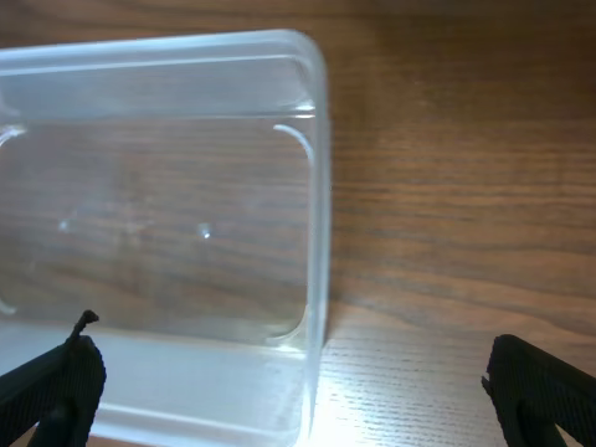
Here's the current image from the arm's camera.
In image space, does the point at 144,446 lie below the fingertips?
yes
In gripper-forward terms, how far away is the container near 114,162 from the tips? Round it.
22 cm
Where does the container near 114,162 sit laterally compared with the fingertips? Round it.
13 cm to the left
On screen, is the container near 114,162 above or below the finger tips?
above
